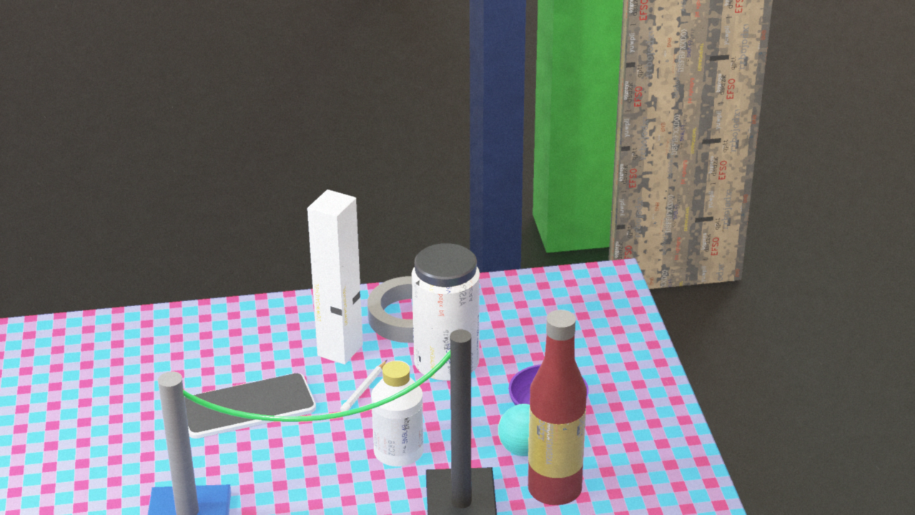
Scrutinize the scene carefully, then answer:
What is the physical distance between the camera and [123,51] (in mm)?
4502

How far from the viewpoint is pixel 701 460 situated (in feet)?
6.101

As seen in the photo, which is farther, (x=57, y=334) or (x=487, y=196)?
(x=487, y=196)

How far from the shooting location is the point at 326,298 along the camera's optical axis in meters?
1.962

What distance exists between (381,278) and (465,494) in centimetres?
186.6

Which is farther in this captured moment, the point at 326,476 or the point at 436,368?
the point at 326,476

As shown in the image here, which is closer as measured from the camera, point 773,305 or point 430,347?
point 430,347

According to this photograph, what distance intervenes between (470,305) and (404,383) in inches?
6.24

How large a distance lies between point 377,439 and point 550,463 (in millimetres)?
206

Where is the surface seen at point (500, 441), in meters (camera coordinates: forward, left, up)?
(1.858, -0.049, -0.207)

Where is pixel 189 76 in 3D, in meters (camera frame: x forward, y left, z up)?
(4.382, 0.709, 0.480)

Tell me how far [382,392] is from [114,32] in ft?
9.885

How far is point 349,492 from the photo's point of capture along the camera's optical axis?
182.0 centimetres

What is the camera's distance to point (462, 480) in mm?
1754

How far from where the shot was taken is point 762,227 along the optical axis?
3769 millimetres

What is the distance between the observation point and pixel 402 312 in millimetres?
2093

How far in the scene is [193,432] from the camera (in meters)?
1.892
